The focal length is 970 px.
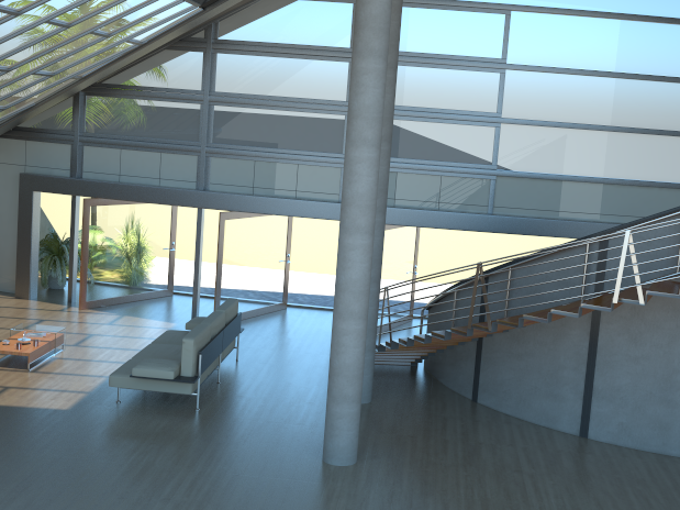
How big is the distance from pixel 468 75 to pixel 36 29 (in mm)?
7190

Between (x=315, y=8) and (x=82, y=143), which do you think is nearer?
(x=315, y=8)

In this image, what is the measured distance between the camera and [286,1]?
53.4 ft

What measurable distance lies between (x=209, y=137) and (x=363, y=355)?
7.42 metres

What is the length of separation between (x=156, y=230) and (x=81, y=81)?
11.2ft

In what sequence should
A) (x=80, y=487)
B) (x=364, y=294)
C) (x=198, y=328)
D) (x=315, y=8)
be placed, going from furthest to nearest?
(x=315, y=8)
(x=198, y=328)
(x=364, y=294)
(x=80, y=487)

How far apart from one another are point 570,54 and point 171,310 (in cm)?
832

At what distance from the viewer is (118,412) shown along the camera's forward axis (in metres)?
11.9

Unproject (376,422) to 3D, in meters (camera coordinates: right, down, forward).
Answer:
(0.45, 2.09, 12.21)

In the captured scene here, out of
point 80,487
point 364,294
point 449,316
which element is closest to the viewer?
point 80,487

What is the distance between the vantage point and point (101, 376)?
43.8ft

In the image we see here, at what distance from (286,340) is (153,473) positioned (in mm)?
6202

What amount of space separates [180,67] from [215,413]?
7087mm

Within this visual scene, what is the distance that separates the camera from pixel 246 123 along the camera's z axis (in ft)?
54.7

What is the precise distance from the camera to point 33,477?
9767mm

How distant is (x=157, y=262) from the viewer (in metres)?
18.6

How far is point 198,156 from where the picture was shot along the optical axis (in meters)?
16.9

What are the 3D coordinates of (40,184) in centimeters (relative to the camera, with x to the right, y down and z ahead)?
(-534, -127, 1744)

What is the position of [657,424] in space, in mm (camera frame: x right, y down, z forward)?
(3829, 2045, 11739)

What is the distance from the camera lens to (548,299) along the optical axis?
12347 mm

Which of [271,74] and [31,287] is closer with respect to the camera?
[271,74]

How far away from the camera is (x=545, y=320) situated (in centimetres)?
1109

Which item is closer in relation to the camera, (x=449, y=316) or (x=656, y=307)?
(x=656, y=307)
